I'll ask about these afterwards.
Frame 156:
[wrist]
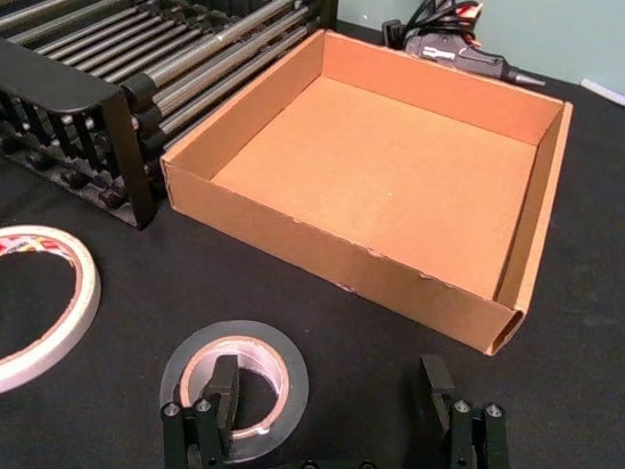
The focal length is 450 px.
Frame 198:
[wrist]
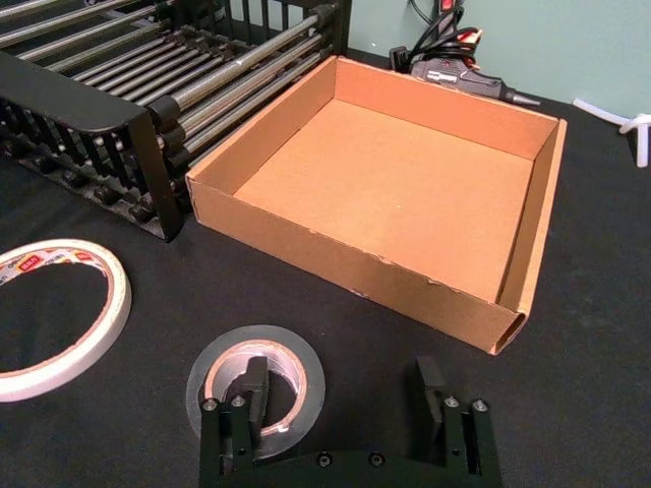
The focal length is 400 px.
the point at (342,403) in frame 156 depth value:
0.202 m
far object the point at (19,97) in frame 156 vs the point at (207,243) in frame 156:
The point at (207,243) in frame 156
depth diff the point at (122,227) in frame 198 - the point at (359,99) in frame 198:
-0.109 m
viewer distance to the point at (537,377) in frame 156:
0.215 m
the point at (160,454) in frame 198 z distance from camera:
0.173 m
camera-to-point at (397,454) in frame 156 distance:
0.188 m
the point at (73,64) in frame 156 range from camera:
0.367 m
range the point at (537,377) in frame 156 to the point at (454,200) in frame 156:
0.122 m
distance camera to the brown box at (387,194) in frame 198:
0.293 m
